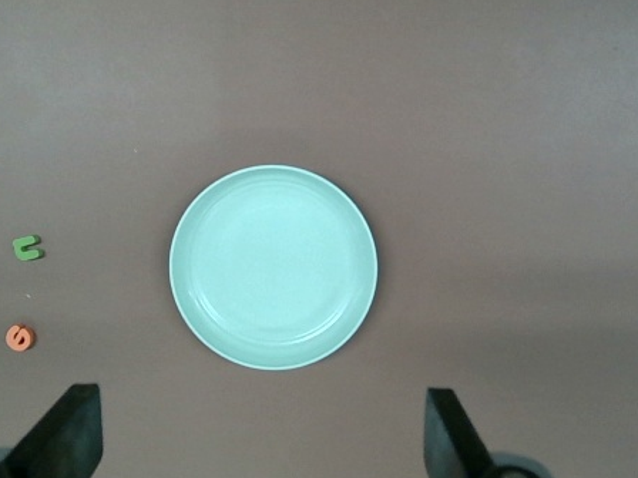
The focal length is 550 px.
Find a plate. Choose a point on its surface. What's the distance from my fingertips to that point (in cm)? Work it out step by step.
Where the fingertips would meet: at (267, 400), depth ≈ 16.4 cm
Plate: at (274, 251), depth ≈ 54.2 cm
Ahead = object depth − fingertip depth = 54.2 − 16.4 = 37.8 cm
Right of the fingertips ≈ -1.9 cm
Down from the fingertips ≈ -1.0 cm
Distance = √(ahead² + right² + down²) = √(37.8² + (-1.9)² + (-1.0)²) = 37.9 cm
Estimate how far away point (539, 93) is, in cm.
52.3
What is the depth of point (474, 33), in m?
0.520
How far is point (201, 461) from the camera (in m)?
0.571
